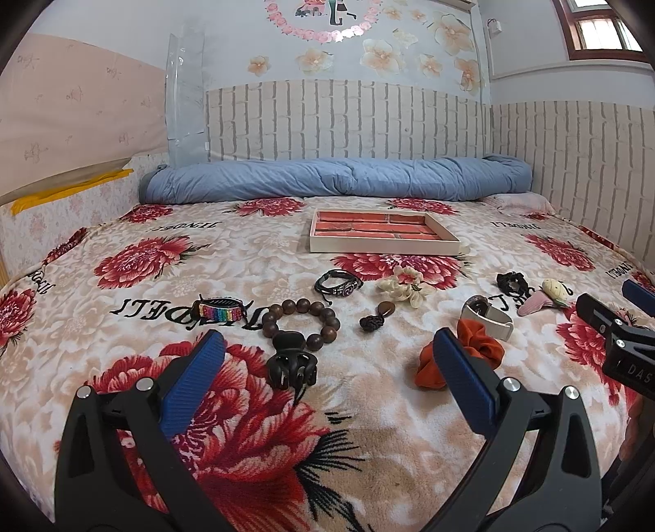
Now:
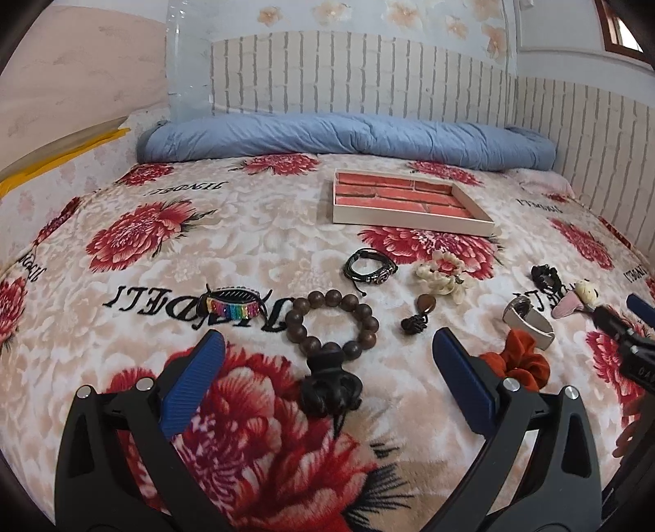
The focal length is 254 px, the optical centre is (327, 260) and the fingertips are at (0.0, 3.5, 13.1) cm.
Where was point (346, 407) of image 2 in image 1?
[305, 382]
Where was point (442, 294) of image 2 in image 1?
[401, 300]
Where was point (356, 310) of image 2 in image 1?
[322, 314]
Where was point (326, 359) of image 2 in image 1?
[288, 342]
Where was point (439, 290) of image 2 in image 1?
[398, 297]
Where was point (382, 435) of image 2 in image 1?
[337, 406]
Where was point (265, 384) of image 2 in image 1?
[240, 365]
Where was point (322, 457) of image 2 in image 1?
[282, 420]
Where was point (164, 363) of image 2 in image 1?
[160, 353]
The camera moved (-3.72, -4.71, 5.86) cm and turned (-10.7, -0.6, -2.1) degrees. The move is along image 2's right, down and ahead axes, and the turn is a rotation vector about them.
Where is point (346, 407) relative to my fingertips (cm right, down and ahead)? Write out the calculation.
Same point in image 1: (305, 382)
Lens distortion: too large to triangulate
Depth by eye ≈ 17.0 cm
Right of the camera ≈ 1.5 cm
Down from the camera ≈ 11.2 cm
From the fingertips = (right, down, depth) - fingertips = (1.5, 11.2, 17.0) - (0.0, 3.5, 13.1) = (1.5, 7.7, 3.9) cm
Is that point where the fingertips would close? no
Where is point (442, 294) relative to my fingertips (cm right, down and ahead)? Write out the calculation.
Same point in image 1: (401, 300)
Lens distortion: too large to triangulate
Depth by eye ≈ 29.3 cm
Right of the camera ≈ 14.5 cm
Down from the camera ≈ 4.2 cm
From the fingertips = (right, down, depth) - fingertips = (14.5, 4.2, 29.3) - (0.0, 3.5, 13.1) = (14.5, 0.7, 16.2) cm
Is that point where the fingertips would close? no
